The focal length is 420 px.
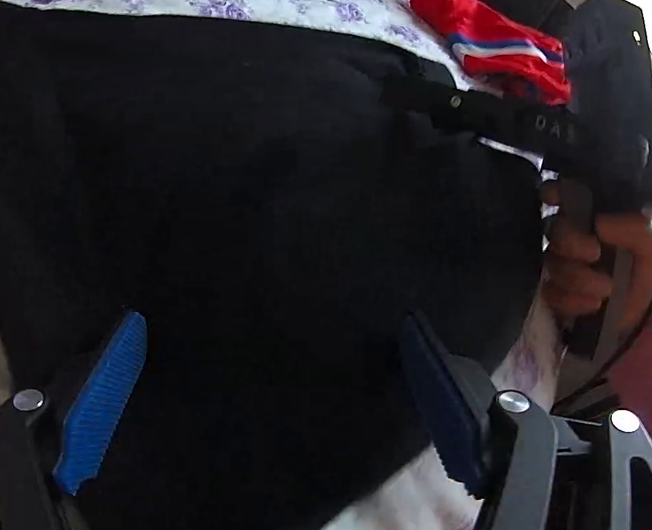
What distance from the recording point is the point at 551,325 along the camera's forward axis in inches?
9.25

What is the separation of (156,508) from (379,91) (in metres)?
0.21

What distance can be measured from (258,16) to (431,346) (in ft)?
0.87

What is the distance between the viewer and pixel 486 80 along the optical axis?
0.44 meters

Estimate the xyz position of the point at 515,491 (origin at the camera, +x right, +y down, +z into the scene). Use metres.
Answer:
(0.031, 0.036, 0.055)

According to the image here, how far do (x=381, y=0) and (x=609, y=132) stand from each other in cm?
38.8

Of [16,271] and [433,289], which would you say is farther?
[433,289]

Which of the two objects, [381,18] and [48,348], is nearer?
[48,348]

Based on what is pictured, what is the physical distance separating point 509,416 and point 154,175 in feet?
0.41

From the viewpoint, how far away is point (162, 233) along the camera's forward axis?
0.12m

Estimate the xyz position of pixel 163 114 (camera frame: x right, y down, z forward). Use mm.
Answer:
(-60, -55, 140)

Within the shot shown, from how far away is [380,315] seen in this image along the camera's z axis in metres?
0.14

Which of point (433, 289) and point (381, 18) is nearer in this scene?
point (433, 289)

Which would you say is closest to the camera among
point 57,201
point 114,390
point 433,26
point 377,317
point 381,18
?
point 114,390

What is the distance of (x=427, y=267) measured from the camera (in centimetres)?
15.8

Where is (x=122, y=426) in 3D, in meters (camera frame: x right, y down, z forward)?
(-0.052, 0.044, 0.096)

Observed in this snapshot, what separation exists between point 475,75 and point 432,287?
0.38 metres

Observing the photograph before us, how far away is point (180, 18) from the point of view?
18.0 cm

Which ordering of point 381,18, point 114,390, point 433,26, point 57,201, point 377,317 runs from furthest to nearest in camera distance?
point 433,26, point 381,18, point 377,317, point 57,201, point 114,390

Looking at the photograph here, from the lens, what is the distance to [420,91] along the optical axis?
8.00 inches

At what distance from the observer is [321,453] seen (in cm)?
11.6

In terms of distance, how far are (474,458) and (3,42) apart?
21.5cm

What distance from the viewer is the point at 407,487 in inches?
5.23
